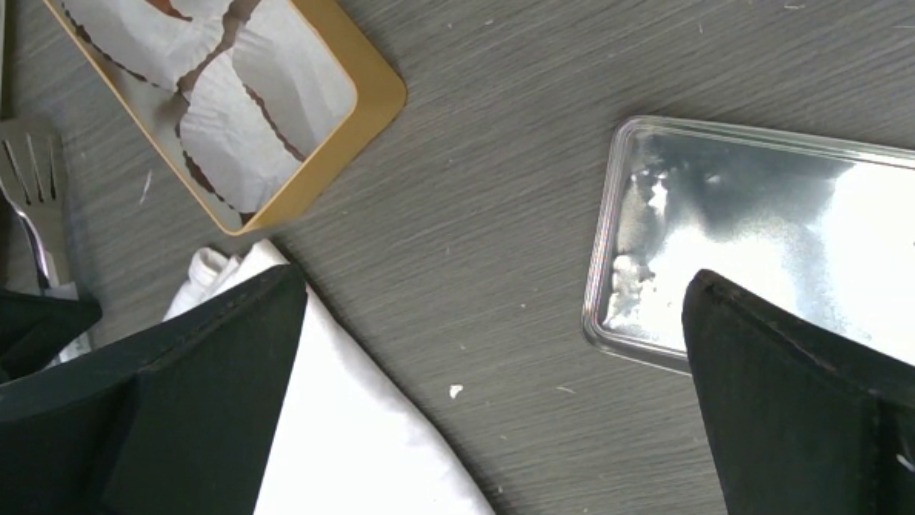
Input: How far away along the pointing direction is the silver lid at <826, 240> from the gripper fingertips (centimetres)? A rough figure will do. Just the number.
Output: 10
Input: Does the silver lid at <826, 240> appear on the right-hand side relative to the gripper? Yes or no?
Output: yes
